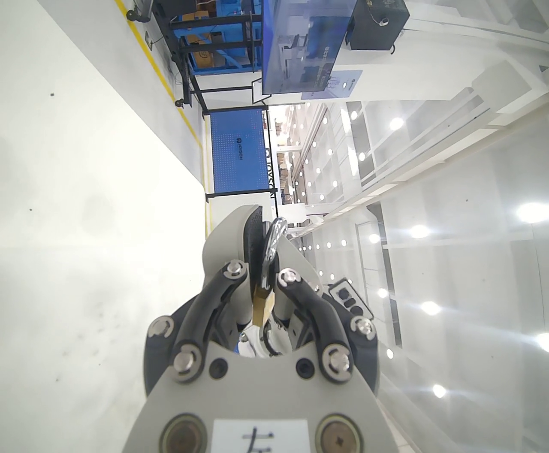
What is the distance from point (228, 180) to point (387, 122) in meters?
4.84

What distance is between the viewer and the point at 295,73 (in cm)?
232.5

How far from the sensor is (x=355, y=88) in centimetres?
339.4

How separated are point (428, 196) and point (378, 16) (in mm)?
4513

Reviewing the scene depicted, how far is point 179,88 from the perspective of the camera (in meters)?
2.49

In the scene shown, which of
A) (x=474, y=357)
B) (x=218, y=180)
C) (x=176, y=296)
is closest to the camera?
(x=176, y=296)

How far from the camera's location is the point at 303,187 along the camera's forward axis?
26.173 feet

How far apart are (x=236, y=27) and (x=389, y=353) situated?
27.726 ft

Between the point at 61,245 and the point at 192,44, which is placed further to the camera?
the point at 192,44

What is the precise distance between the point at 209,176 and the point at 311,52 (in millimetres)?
2360

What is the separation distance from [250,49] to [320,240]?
728.7cm

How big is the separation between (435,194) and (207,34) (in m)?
6.04

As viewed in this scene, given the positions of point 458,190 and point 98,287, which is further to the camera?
point 458,190

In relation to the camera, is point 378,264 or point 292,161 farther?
point 292,161

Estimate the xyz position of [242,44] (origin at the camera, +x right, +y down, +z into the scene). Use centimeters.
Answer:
(-25.4, -193.7, 208.7)

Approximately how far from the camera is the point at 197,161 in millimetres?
3162

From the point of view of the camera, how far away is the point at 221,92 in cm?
326.5

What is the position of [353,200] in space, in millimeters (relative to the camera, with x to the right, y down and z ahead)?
(2654, -804, 6261)

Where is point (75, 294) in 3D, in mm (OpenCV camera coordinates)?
(-210, 74, 213)

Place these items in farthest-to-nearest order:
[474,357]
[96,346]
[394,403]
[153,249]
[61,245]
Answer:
1. [394,403]
2. [474,357]
3. [153,249]
4. [96,346]
5. [61,245]

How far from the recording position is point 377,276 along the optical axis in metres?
6.56

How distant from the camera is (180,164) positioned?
53.0cm

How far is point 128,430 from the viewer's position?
27.1cm
